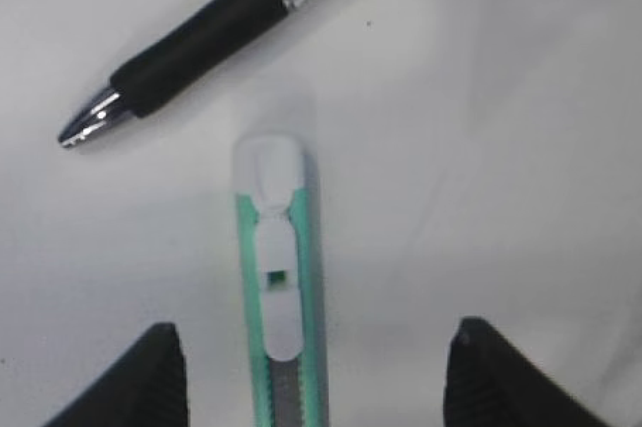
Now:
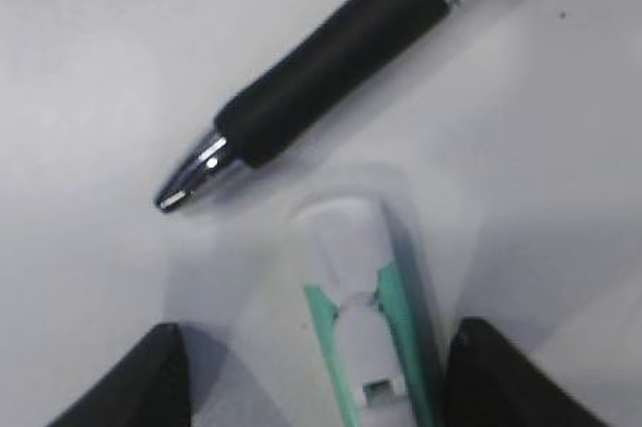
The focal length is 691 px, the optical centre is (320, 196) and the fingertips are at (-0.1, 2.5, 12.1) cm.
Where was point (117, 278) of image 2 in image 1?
[23, 198]
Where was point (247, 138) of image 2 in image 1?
[136, 94]
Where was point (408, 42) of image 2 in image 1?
[259, 33]
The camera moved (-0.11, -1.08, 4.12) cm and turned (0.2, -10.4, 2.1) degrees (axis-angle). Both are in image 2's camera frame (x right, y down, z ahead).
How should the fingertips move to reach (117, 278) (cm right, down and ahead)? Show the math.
Same point in image 1: (23, 198)
Lens distortion: small
With the camera's turn undone = (23, 198) rotated by (-0.2, 10.4, -2.1) degrees = (163, 208)
Disparity in y = 208 − 278 = -70 px
Pixels from centre = 208 − 196 = 12 px
Depth = (focal length × move down − pixels from centre × move ahead) ÷ disparity = (691 × (-1.08) − 12 × 4.12) ÷ (-70) = (-746.28 − 49.44) ÷ (-70) = -795.72 ÷ (-70) = 11.4 cm
Right of the camera = (x − centre x) × depth ÷ focal length = (117 − 320) × 11.4 ÷ 691 = -3.3 cm
Down from the camera = (y − centre y) × depth ÷ focal length = (278 − 196) × 11.4 ÷ 691 = 1.4 cm
From the fingertips = (right, down, depth) − fingertips = (-3.3, 1.4, 11.4) − (-0.1, 2.5, 12.1) = (-3.2, -1.1, -0.7) cm
Between the fingers? maybe
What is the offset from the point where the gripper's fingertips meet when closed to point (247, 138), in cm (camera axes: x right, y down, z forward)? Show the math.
Same point in image 1: (136, 94)
Lens distortion: small
With the camera's turn undone = (136, 94) rotated by (-0.2, 10.4, -2.1) degrees = (262, 104)
Disparity in y = 104 − 138 = -34 px
Pixels from centre = 104 − 196 = -92 px
Depth = (focal length × move down − pixels from centre × move ahead) ÷ disparity = (691 × (-1.08) − (-92) × 4.12) ÷ (-34) = (-746.28 − (-379.04)) ÷ (-34) = -367.24 ÷ (-34) = 10.8 cm
Right of the camera = (x − centre x) × depth ÷ focal length = (247 − 320) × 10.8 ÷ 691 = -1.1 cm
Down from the camera = (y − centre y) × depth ÷ focal length = (138 − 196) × 10.8 ÷ 691 = -0.9 cm
From the fingertips = (right, down, depth) − fingertips = (-1.1, -0.9, 10.8) − (-0.1, 2.5, 12.1) = (-1.0, -3.4, -1.3) cm
Between the fingers? no
